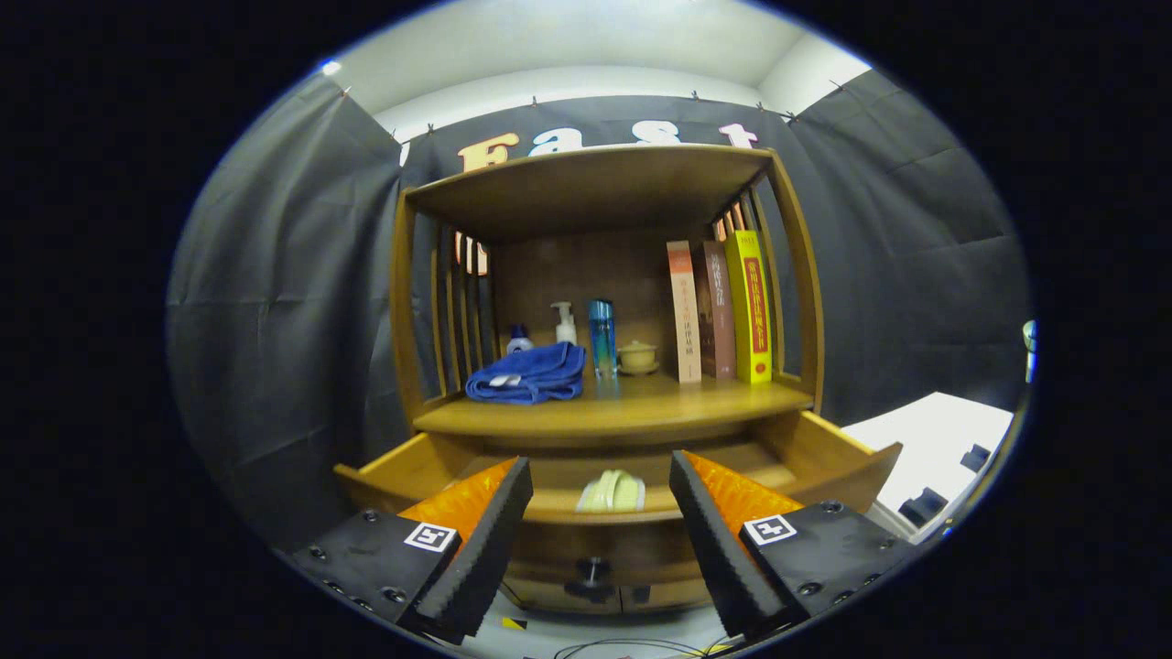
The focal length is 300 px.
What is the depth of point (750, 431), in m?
0.469
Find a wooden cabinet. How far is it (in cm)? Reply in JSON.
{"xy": [604, 183], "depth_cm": 43.5}
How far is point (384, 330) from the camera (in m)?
0.941
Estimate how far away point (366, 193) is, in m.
0.851
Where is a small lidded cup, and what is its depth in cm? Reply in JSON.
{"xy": [636, 357], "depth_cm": 62.4}
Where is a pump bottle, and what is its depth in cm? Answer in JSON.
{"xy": [564, 323], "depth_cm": 68.8}
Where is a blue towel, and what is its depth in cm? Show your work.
Position in the image: (529, 373)
Edge pixels: (467, 384), (581, 368)
Apparent size = sqrt((581 - 467)^2 + (384 - 368)^2) = 115 px
Physical size ≈ 19.6 cm
Depth = focal length * physical size / apparent size = 300 * 19.6 / 115 = 51.1 cm
